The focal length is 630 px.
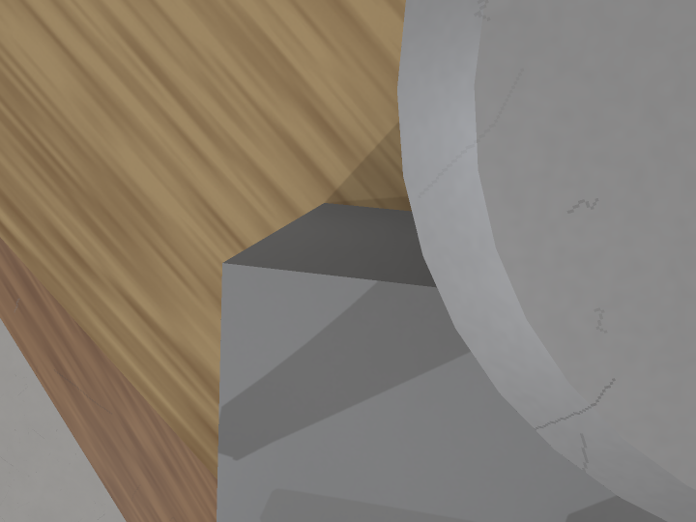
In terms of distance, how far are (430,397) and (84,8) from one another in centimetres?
14.3

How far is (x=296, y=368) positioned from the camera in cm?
10.0

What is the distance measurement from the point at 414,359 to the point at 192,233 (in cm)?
10.1

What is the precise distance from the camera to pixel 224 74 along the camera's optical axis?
0.167 m

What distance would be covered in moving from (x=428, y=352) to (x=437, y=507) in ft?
0.087

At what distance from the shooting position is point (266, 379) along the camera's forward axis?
102 mm

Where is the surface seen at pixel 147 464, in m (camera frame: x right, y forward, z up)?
(-0.064, 0.200, -0.065)

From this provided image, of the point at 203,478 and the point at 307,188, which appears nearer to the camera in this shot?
the point at 307,188

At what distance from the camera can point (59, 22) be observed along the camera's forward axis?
0.564ft

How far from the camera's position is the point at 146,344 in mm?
189

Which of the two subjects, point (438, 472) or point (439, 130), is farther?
point (438, 472)

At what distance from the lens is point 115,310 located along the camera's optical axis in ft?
0.618

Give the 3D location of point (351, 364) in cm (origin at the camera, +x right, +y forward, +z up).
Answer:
(0.1, 9.9, -1.6)

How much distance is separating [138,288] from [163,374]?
2.7 centimetres

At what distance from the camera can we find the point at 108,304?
0.188 meters

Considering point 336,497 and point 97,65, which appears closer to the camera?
point 336,497

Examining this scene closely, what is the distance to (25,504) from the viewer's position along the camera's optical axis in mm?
1220

